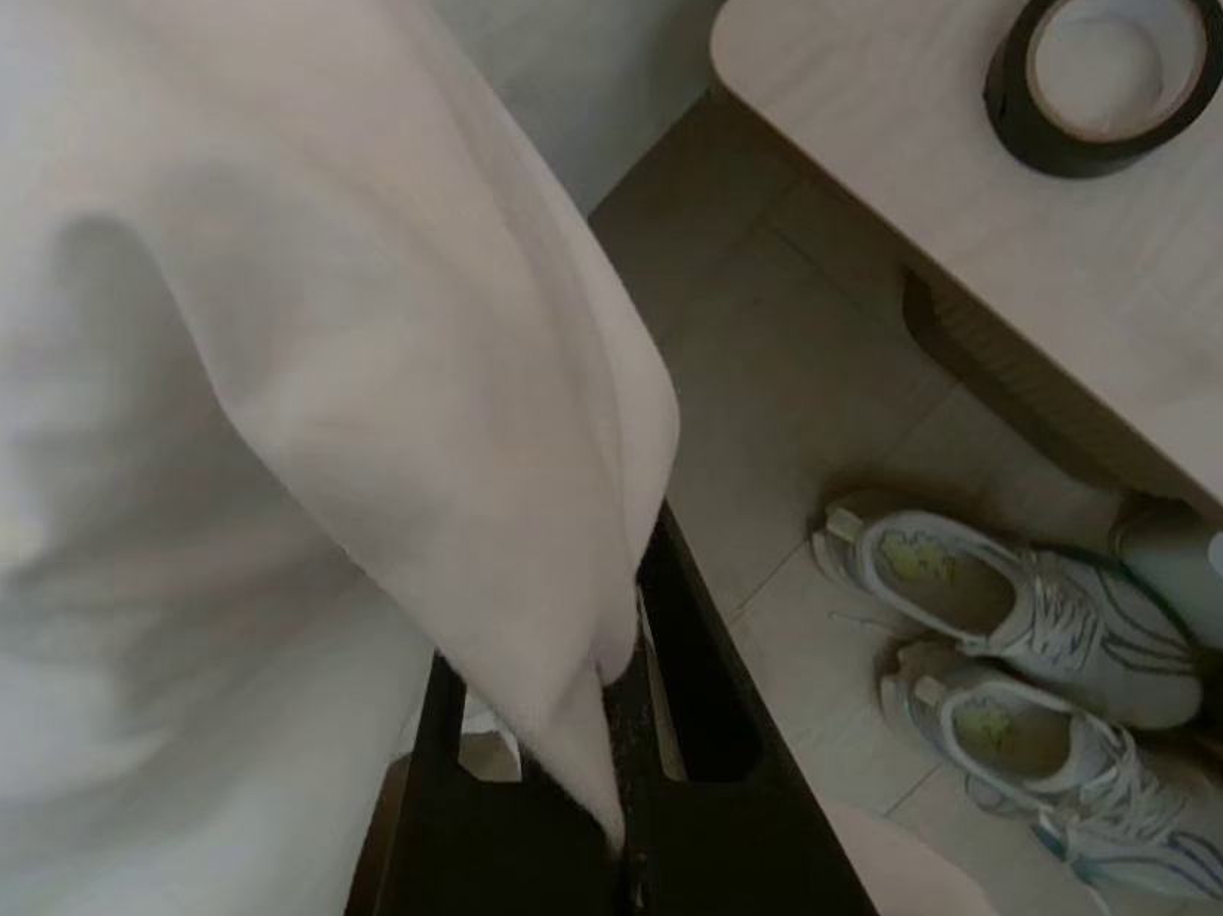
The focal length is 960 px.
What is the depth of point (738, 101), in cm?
31.1
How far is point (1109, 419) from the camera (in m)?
0.32
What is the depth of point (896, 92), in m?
0.30
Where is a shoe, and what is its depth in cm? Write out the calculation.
Pixel: (1035, 610)
Endpoints: (827, 509), (1200, 687)
Apparent span = √((1200 - 827)² + (687 - 509)²) = 413 px
Actual span ≈ 35.0 cm
Distance = focal length · actual span / apparent span = 960 · 35.0 / 413 = 81.4 cm
